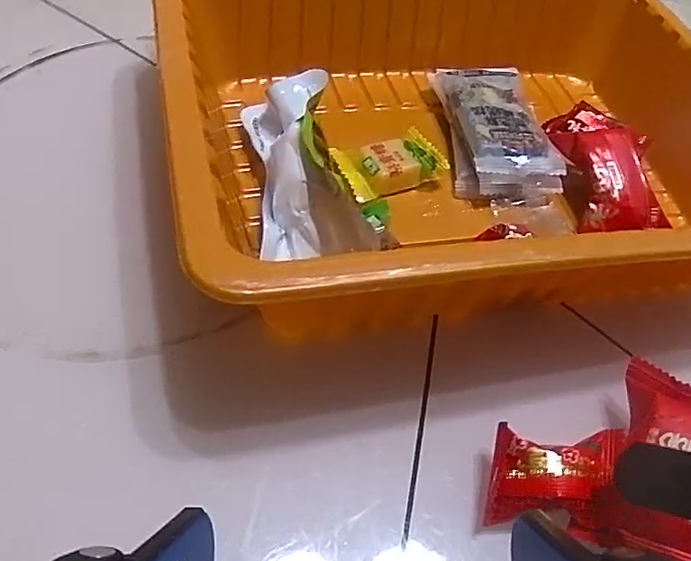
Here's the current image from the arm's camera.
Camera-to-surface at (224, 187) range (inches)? Its depth is about 9.6in.
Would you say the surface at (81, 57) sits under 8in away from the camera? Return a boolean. False
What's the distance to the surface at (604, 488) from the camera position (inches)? The camera is 7.9in from the surface at (604, 488).
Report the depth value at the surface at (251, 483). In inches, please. Roughly 8.1in.
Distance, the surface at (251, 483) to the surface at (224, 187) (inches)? approx 4.2in
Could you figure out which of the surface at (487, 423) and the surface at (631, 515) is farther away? The surface at (487, 423), I'd say.
